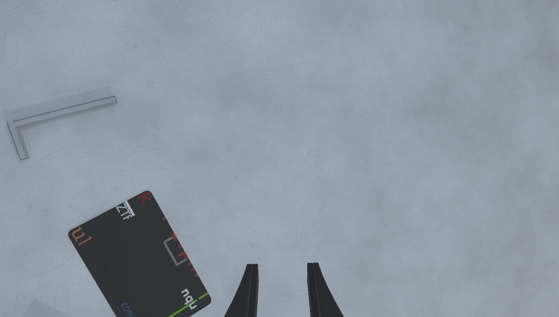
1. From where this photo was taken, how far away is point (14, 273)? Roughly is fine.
approx. 218mm
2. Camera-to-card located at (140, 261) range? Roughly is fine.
approx. 236mm
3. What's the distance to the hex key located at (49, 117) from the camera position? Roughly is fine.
approx. 221mm
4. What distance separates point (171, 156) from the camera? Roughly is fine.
approx. 243mm
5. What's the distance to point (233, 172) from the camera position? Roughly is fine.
approx. 254mm
